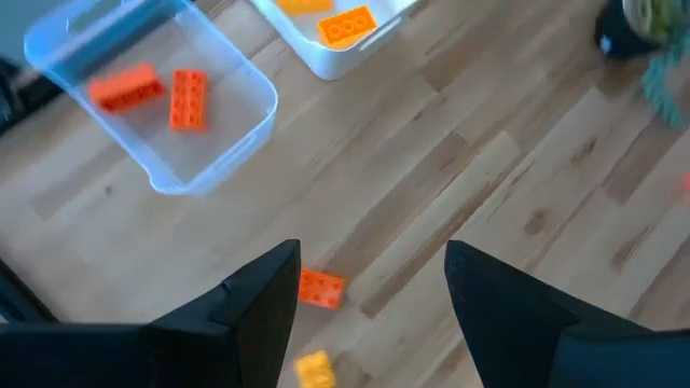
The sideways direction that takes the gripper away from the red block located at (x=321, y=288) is right.
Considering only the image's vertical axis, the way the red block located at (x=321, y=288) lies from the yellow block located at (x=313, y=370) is up.
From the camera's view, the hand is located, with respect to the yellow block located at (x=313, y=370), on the right.
